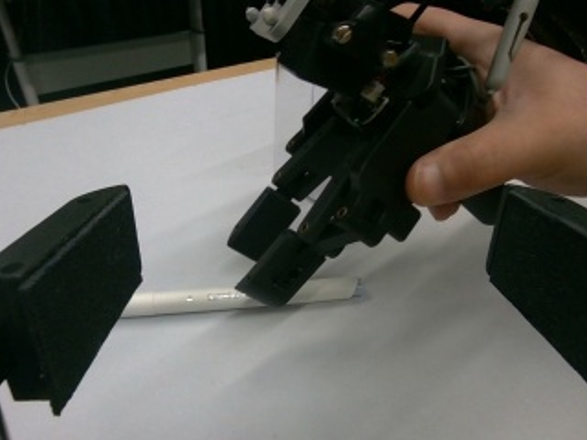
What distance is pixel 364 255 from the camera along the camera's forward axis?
0.902 ft

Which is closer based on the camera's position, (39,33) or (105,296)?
(105,296)

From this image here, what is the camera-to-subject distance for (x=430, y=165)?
150 mm

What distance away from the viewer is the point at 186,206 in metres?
0.313

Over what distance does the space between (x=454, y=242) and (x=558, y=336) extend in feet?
0.727

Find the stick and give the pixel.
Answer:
(237, 296)

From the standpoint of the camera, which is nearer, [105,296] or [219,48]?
[105,296]

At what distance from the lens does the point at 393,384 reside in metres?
0.199

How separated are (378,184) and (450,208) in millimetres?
69

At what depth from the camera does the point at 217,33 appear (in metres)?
2.208

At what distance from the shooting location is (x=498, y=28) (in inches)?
6.99

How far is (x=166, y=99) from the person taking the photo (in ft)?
1.568

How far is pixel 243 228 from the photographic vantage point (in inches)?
8.70

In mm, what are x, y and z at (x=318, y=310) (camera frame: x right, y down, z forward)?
(14, 53, 234)

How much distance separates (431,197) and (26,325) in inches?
5.23

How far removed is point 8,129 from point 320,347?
0.392 m

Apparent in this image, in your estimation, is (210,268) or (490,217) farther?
(210,268)

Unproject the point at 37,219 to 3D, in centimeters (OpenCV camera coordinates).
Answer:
(-18.9, -0.1, 28.9)
